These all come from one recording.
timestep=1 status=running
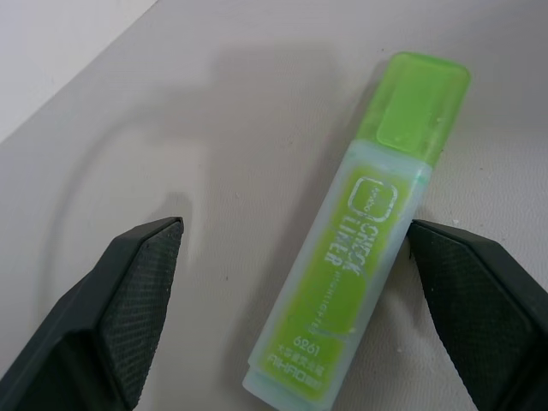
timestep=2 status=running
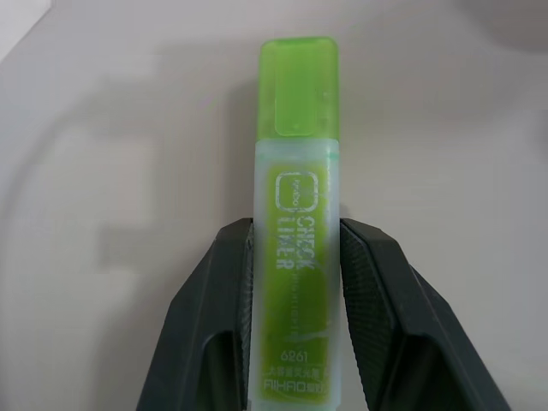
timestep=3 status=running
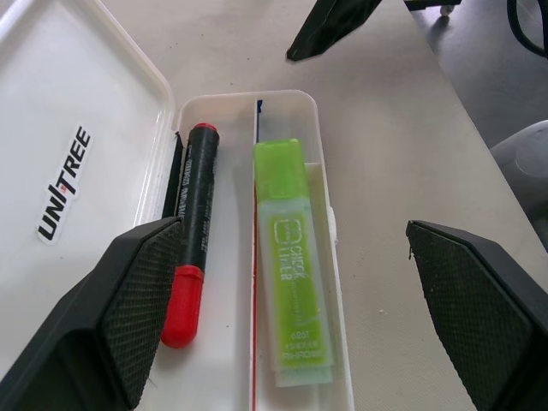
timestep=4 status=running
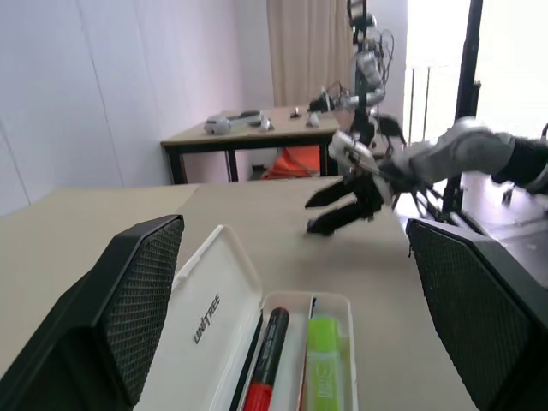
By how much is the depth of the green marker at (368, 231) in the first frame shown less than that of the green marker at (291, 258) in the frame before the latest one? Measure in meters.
0.064 meters

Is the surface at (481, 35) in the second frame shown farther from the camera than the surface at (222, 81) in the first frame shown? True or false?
false

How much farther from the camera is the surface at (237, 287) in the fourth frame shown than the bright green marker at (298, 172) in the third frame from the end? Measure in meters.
0.236 meters

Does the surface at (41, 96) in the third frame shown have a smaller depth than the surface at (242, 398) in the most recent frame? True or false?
true

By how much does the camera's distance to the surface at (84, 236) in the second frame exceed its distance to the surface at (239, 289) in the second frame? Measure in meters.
0.049 meters

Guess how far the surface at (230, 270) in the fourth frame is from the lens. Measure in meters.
0.325 meters

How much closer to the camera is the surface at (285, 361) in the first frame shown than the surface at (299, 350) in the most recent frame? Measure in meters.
0.209 meters

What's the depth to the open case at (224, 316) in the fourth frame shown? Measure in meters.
0.286 meters

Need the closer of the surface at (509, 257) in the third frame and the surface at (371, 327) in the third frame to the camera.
the surface at (509, 257) in the third frame

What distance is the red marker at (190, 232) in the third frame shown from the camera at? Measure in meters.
0.164 meters

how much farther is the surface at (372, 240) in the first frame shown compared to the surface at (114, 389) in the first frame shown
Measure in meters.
0.024 meters

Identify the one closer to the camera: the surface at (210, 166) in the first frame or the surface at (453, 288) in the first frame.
the surface at (453, 288) in the first frame

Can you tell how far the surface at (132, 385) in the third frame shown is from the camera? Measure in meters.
0.068 meters

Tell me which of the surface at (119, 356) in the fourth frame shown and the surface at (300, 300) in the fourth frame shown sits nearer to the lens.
the surface at (119, 356) in the fourth frame shown

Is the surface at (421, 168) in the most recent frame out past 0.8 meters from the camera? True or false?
false

